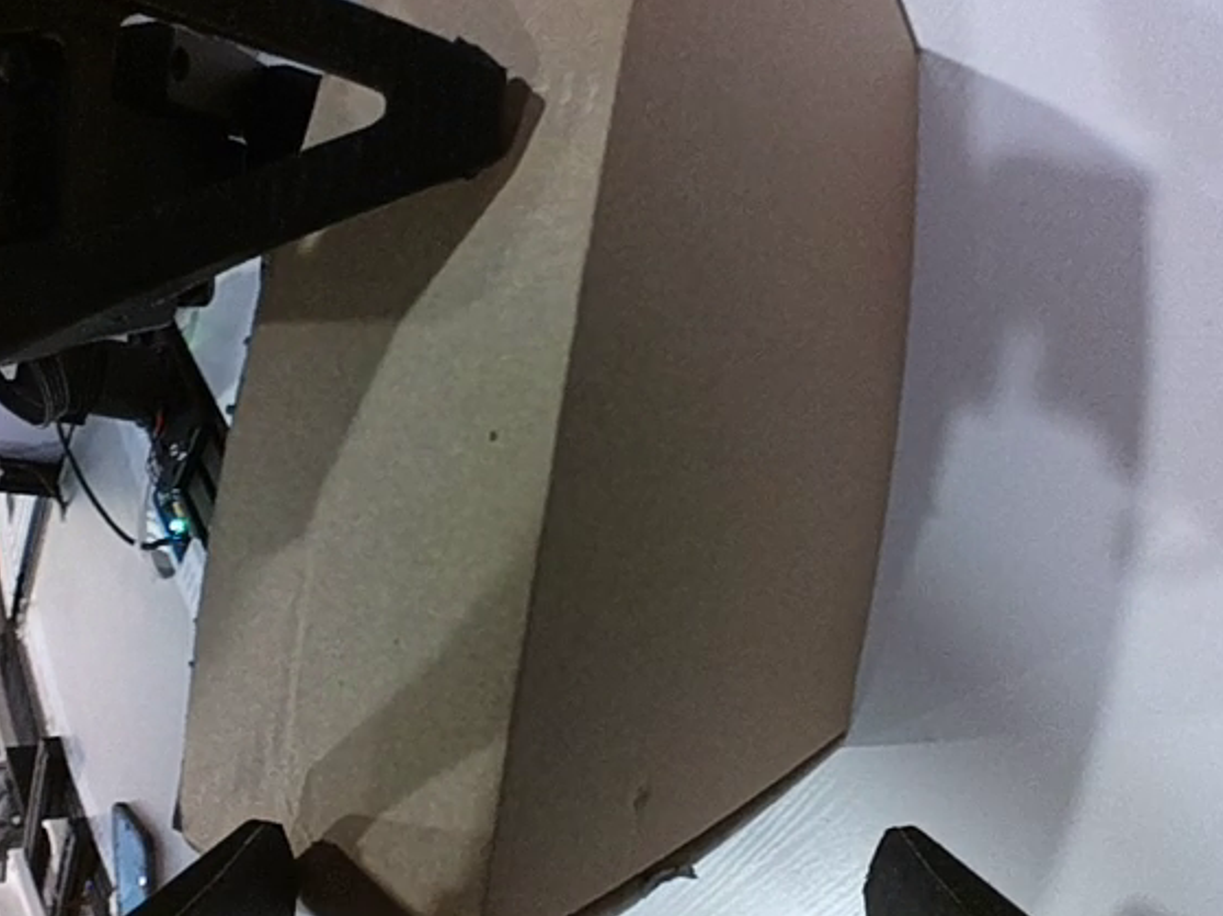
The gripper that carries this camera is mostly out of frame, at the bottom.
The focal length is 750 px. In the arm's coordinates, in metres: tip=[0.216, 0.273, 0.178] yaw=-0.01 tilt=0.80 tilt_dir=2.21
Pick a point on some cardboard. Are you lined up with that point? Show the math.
Cardboard: pixel (542, 566)
Going straight down, the gripper lands at: (586, 872)
Gap right in the image: about 0.005 m (as if seen from straight overhead; perspective puts the point's pixel left of the landing spot)
Gap up in the image: about 0.041 m
Image right, in the arm's axes = (cos(yaw), sin(yaw)) = (cos(-0.01), sin(-0.01)) = (1.000, -0.010)
Image up, in the arm's axes = (-sin(yaw), cos(yaw)) = (0.010, 1.000)
Move = gap right * image right + gap up * image up = 0.005 * (1.000, -0.010) + 0.041 * (0.010, 1.000) = (0.005, 0.041) m
Goal = tip + move = (0.216, 0.273) + (0.005, 0.041) = (0.221, 0.314) m
Length of the move = sqrt(0.005^2 + 0.041^2) = 0.041 m
Lined up (within 0.02 m)? 0.041 >= 0.02, so no
